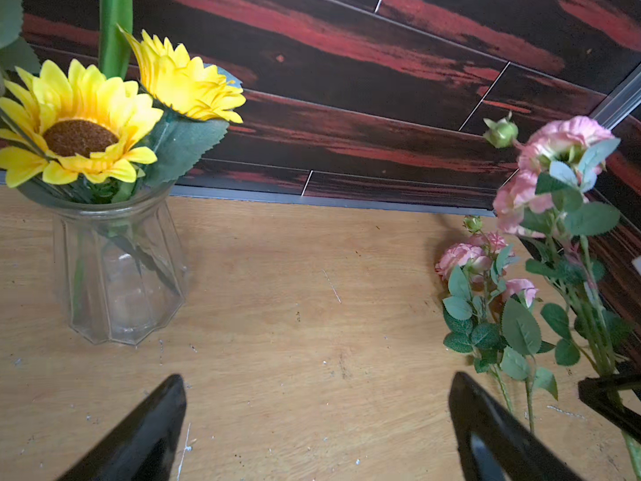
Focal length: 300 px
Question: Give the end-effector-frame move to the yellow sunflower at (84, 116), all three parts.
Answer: 126 millimeters left, 61 millimeters up and 109 millimeters forward

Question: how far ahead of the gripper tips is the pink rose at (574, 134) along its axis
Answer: Approx. 199 millimeters

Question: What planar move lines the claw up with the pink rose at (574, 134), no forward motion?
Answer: 228 millimeters right and 32 millimeters up

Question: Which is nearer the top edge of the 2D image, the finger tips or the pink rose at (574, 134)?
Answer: The pink rose at (574, 134)

